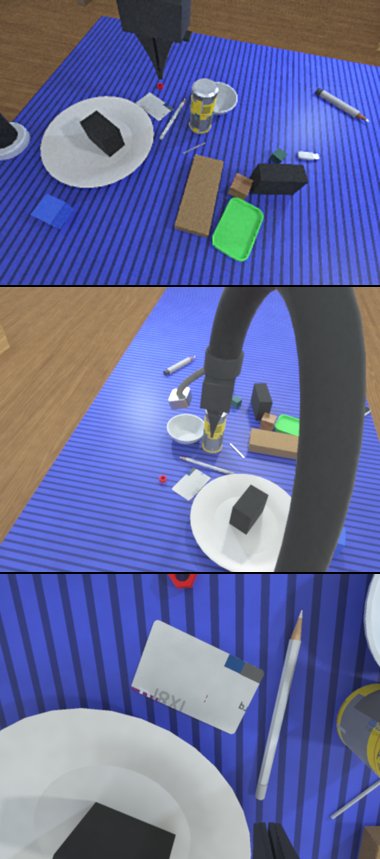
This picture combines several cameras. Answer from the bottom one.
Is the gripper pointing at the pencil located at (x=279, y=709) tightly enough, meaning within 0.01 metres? no
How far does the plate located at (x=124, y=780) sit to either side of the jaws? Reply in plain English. Best guess: 0.096 metres left.
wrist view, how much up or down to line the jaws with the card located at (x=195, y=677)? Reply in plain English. Looks like 0.031 metres up.
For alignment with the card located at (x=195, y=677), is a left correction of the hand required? yes
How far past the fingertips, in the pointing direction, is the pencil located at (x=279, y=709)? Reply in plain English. That'd be 0.125 metres.
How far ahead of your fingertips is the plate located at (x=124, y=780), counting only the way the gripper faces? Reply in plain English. Roughly 0.129 metres ahead of the tips.
